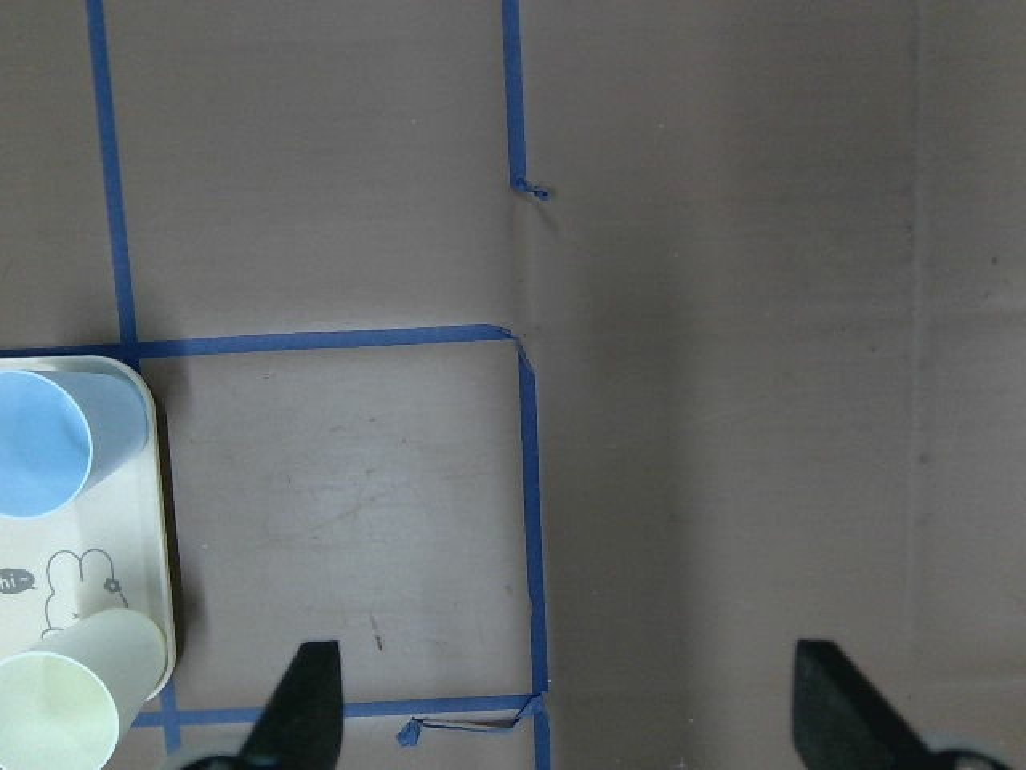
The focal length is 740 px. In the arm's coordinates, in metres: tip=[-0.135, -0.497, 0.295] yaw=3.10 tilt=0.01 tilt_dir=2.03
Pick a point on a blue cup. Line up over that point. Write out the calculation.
Blue cup: at (48, 451)
Going straight down, the gripper lands at: (535, 425)
Error right in the image: about -0.292 m
Error up in the image: about -0.010 m
Image right, in the arm's axes = (cos(yaw), sin(yaw)) = (cos(3.10), sin(3.10)) = (-0.999, 0.042)
Image up, in the arm's axes = (-sin(yaw), cos(yaw)) = (-0.042, -0.999)
Move = error right * image right + error up * image up = -0.292 * (-0.999, 0.042) + (-0.010) * (-0.042, -0.999) = (0.292, -0.002) m
Target = tip + move = (-0.135, -0.497) + (0.292, -0.002) = (0.157, -0.499) m
Length of the move = sqrt(0.292^2 + (-0.002)^2) = 0.292 m
Lined up before moving (within 0.02 m)? 0.292 >= 0.02, so no
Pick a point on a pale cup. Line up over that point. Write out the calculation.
Pale cup: at (72, 713)
Going straight down, the gripper lands at: (535, 425)
Error right in the image: about -0.279 m
Error up in the image: about -0.166 m
Image right, in the arm's axes = (cos(yaw), sin(yaw)) = (cos(3.10), sin(3.10)) = (-0.999, 0.042)
Image up, in the arm's axes = (-sin(yaw), cos(yaw)) = (-0.042, -0.999)
Move = error right * image right + error up * image up = -0.279 * (-0.999, 0.042) + (-0.166) * (-0.042, -0.999) = (0.286, 0.154) m
Target = tip + move = (-0.135, -0.497) + (0.286, 0.154) = (0.151, -0.343) m
Length of the move = sqrt(0.286^2 + 0.154^2) = 0.325 m
Lined up before moving (within 0.02 m)? 0.325 >= 0.02, so no
